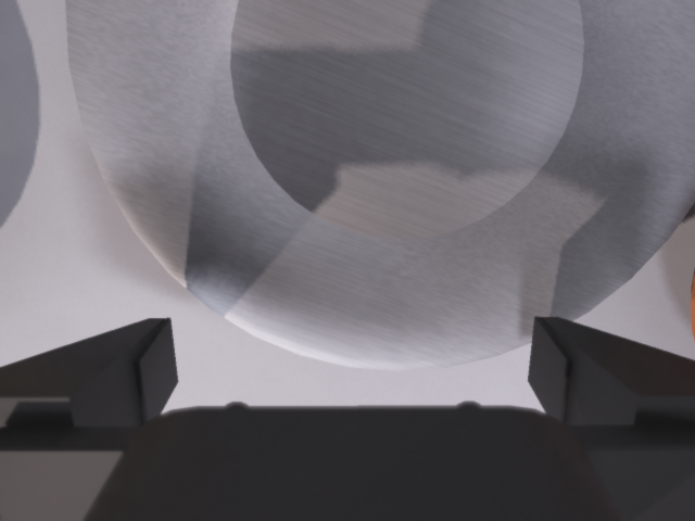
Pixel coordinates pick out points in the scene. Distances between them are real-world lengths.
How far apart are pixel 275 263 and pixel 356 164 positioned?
1.30 inches

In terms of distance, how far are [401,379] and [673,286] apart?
8.3cm

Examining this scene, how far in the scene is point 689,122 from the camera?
133 mm

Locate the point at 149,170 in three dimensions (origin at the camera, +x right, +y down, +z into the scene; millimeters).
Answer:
(-47, -21, 135)

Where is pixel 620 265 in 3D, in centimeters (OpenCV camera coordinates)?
(6.9, 0.1, 14.4)

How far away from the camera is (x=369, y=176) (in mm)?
146

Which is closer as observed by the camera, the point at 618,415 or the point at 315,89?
the point at 618,415

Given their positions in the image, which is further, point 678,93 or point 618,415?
point 678,93

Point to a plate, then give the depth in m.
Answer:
[392,160], 0.145 m

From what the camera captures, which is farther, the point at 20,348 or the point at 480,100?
the point at 20,348

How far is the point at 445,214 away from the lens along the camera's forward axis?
15.0cm

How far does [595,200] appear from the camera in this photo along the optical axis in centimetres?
14.2

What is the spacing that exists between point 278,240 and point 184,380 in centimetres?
5.7

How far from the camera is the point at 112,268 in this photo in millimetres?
158

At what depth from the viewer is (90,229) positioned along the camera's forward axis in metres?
0.15

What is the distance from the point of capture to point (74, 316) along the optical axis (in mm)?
162

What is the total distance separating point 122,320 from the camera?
0.16 metres

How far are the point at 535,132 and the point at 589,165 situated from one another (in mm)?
15
